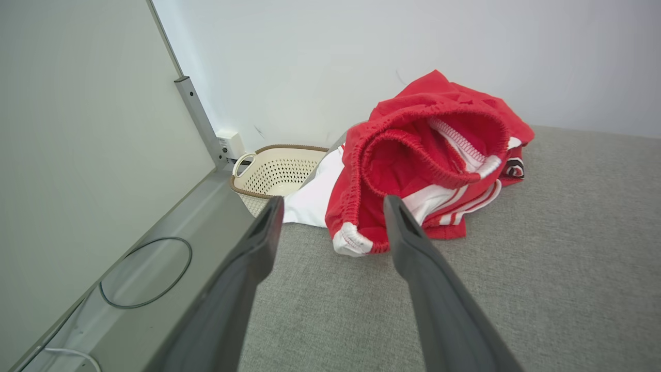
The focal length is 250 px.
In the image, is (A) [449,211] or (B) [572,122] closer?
(A) [449,211]

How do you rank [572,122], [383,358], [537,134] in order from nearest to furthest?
[383,358]
[537,134]
[572,122]

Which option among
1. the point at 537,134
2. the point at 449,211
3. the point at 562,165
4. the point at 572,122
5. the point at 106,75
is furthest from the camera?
the point at 106,75

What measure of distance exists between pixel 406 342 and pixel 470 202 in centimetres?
11.4

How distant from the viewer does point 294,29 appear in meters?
0.554

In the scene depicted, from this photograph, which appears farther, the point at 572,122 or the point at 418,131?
the point at 572,122

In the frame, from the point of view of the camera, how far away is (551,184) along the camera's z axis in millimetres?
233

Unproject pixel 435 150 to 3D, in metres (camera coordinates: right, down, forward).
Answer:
(0.071, -0.031, 0.168)

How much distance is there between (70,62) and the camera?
1.475 ft

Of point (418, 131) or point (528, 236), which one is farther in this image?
point (528, 236)

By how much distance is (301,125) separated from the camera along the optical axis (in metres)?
0.691

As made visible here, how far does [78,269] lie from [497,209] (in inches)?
29.39

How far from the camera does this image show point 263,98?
687 millimetres

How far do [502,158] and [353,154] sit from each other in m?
0.099

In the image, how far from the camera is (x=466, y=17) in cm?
43.1

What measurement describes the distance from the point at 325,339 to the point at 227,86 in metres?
0.738

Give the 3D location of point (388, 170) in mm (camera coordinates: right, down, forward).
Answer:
(41, -18, 176)

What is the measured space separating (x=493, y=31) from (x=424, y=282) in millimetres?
546

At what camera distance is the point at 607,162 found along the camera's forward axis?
246mm

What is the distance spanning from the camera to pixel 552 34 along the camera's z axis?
396mm

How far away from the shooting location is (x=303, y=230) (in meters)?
0.250

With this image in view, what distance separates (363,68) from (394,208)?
1.764ft

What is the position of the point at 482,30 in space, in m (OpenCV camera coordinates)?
(0.272, -0.297, 0.432)
